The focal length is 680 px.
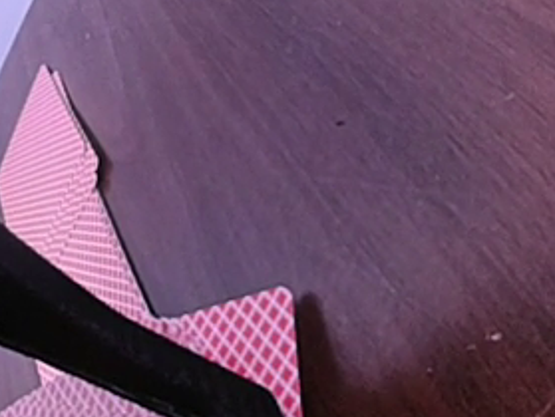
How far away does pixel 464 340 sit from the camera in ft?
0.352

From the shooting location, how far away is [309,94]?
14.9 centimetres

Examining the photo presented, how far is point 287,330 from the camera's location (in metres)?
0.134

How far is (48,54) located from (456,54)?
8.79 inches

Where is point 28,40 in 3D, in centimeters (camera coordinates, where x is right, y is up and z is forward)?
(-12.8, 8.5, 32.3)

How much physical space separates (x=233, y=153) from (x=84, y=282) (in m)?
0.077

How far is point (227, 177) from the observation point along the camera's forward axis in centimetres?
16.6

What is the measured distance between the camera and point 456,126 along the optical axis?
0.382 feet

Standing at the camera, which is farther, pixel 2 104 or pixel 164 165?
pixel 2 104

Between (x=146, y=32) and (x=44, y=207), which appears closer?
(x=146, y=32)

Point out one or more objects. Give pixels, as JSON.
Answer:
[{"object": "top card", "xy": [229, 362]}]

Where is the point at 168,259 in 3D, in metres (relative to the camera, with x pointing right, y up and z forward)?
(-0.029, -0.014, 0.179)

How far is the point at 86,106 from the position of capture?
0.243 metres

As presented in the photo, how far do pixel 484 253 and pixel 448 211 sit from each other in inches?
0.43

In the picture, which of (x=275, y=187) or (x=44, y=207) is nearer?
(x=275, y=187)

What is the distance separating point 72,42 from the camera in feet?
0.885

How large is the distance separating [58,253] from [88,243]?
0.082 feet

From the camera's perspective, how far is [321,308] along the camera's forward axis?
0.133m
